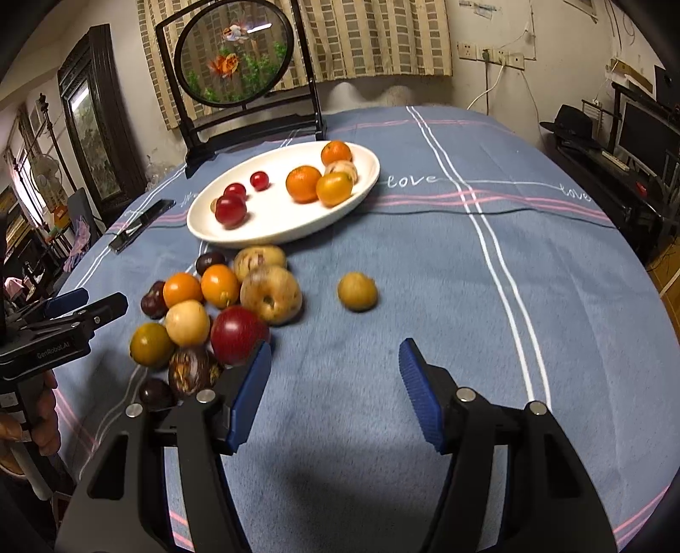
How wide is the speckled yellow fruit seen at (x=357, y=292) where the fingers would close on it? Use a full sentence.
To grasp the speckled yellow fruit seen at (x=357, y=292), the gripper must open about 3 cm.

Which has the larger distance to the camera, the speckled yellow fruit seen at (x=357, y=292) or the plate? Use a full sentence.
Between the speckled yellow fruit seen at (x=357, y=292) and the plate, the more distant from the lens is the plate.

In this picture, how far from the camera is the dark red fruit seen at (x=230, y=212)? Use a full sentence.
From the viewpoint of this photo, the dark red fruit seen at (x=230, y=212) is 28 cm away.

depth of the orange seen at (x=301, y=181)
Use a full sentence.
By my estimate, the orange seen at (x=301, y=181) is 28 cm from the camera.

